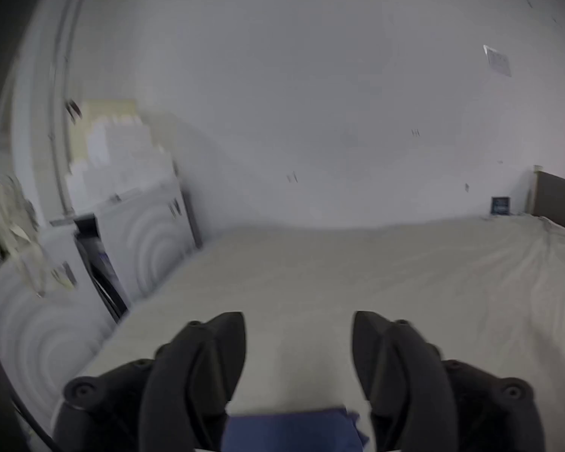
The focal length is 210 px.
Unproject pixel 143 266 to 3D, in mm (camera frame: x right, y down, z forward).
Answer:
(-585, 172, 776)

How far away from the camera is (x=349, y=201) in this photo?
104.3 cm

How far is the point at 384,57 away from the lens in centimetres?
73.2

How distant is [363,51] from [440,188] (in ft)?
2.642

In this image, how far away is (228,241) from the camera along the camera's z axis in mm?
1064

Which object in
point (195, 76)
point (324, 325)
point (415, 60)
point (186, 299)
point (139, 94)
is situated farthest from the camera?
point (139, 94)

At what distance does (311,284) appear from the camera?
66.1 cm

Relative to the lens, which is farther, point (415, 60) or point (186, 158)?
point (186, 158)

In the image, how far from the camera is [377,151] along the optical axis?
0.923m

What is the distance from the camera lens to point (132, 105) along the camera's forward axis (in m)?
0.876

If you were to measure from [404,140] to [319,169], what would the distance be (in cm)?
45.7

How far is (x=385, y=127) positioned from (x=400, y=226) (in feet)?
1.660

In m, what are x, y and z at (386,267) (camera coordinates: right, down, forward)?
(0.362, 0.149, 0.680)

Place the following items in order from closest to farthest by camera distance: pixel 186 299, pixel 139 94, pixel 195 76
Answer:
1. pixel 186 299
2. pixel 195 76
3. pixel 139 94

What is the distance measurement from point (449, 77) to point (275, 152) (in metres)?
1.020

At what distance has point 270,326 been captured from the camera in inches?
20.21

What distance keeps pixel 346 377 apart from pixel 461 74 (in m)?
1.396

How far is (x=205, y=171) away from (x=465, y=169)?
4.754 feet

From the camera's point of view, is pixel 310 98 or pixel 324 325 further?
pixel 310 98

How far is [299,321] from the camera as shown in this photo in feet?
1.696

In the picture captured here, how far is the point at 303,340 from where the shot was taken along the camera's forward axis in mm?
457

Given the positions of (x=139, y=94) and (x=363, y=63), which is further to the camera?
(x=139, y=94)

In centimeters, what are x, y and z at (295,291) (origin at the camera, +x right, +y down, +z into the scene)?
(3.8, 20.2, 63.9)
